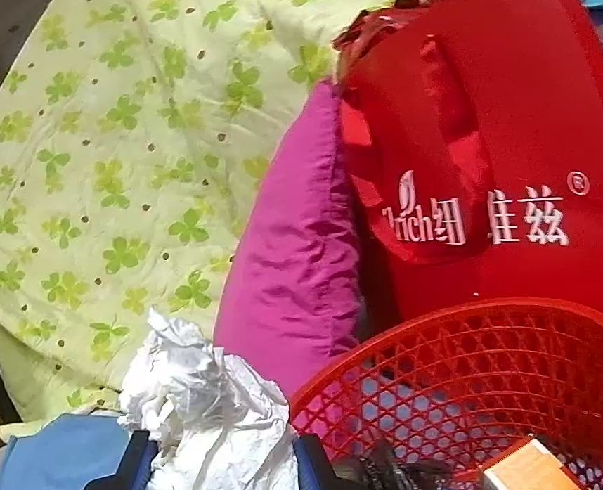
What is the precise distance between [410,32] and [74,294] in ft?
3.447

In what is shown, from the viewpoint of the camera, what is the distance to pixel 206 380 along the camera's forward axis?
0.330 ft

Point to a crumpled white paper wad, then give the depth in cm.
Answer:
[221,465], 9.5 cm

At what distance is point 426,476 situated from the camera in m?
0.243

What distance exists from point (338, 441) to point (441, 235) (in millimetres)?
176

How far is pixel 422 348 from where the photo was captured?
30.5 centimetres

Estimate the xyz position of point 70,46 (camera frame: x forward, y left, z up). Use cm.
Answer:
(106.0, 63.6, 62.6)

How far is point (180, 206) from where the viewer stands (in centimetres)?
108.2

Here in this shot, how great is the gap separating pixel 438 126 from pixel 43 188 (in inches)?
43.92

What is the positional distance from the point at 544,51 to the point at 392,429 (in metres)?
0.279

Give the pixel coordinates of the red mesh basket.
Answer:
(530, 353)

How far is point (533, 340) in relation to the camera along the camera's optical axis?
258mm

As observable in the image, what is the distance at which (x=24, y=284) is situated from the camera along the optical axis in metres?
1.026

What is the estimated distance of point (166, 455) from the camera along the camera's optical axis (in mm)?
96

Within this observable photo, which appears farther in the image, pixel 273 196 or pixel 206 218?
pixel 206 218

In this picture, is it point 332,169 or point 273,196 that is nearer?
point 332,169

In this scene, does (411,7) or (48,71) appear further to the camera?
(48,71)

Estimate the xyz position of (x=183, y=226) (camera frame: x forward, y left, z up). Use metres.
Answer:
(1.081, 0.298, 0.052)

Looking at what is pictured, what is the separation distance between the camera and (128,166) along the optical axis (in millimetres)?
1074
